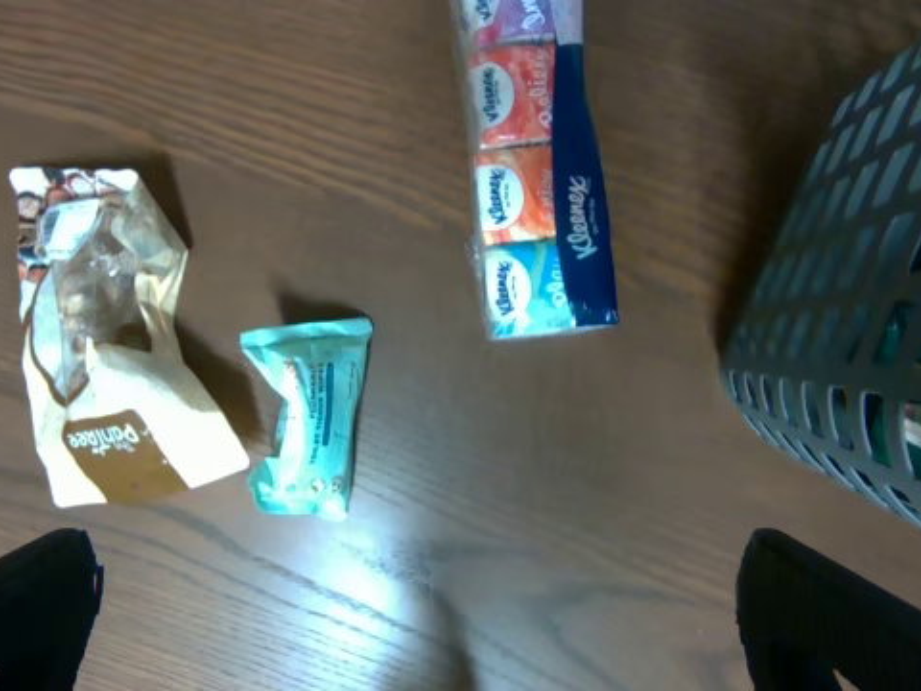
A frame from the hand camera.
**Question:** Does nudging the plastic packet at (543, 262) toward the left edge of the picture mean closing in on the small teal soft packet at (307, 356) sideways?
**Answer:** yes

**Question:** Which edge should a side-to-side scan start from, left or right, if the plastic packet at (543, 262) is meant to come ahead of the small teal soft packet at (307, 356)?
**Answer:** right

